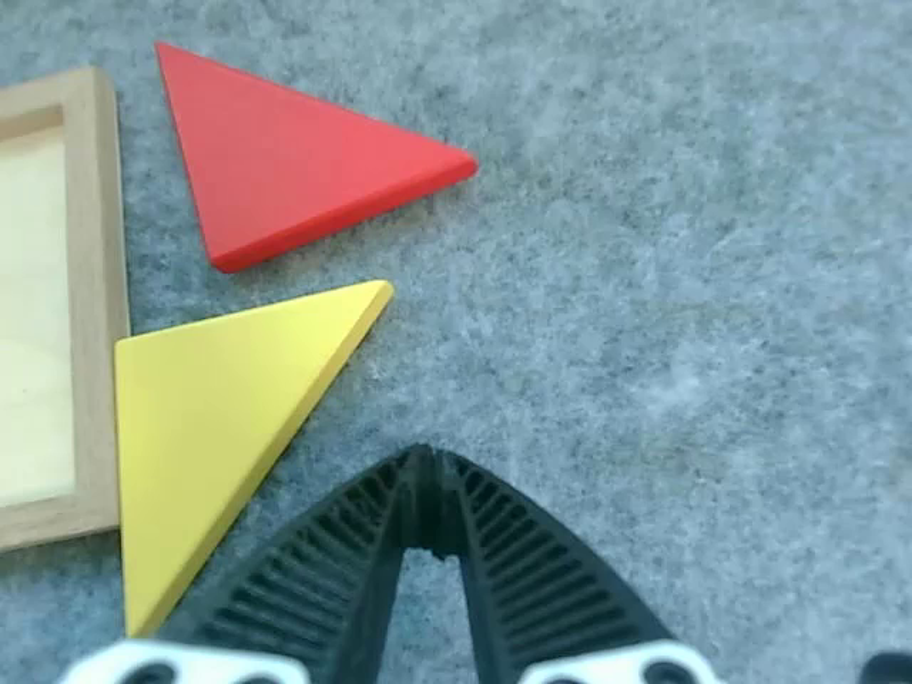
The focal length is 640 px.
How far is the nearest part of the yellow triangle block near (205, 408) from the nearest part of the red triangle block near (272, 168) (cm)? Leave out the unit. 1
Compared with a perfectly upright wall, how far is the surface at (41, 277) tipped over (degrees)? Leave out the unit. 89
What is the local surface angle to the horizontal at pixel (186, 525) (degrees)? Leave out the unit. 2
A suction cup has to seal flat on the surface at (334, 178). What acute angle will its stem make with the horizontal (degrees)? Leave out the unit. 88
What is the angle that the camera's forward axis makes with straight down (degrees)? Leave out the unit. 16
